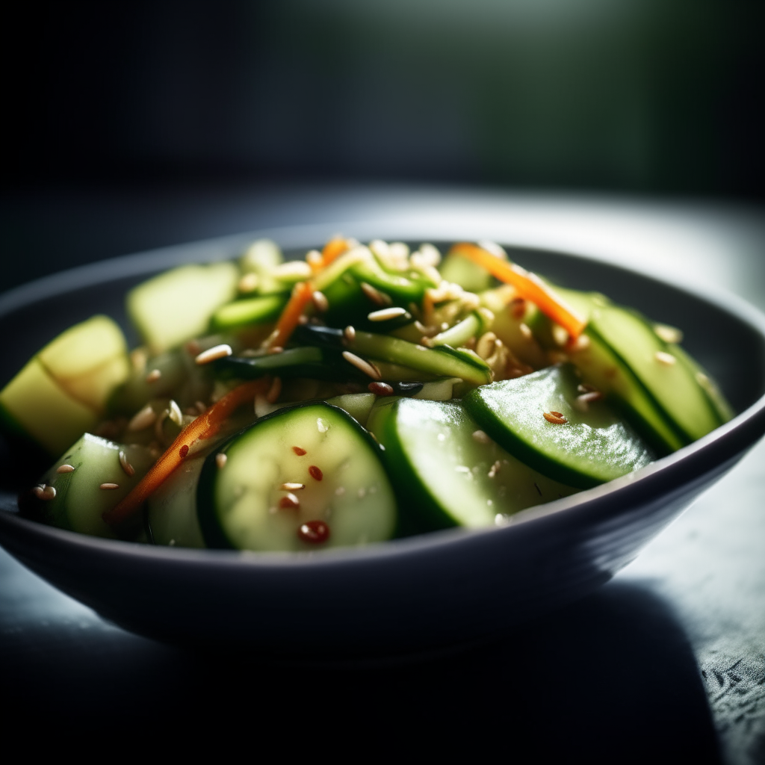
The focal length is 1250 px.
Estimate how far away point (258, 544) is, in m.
0.228
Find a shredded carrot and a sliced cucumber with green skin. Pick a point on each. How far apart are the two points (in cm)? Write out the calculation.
Shredded carrot: pixel (183, 448), depth ≈ 25.6 cm
Sliced cucumber with green skin: pixel (453, 466), depth ≈ 23.4 cm
Offset in the image plane ≈ 5.4 cm
Depth offset = 25.6 − 23.4 = 2.2 cm
Distance = √(offset in the image plane² + depth offset²) = √(5.4² + 2.2²) = 5.8 cm
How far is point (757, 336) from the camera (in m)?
0.300
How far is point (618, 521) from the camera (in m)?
0.214
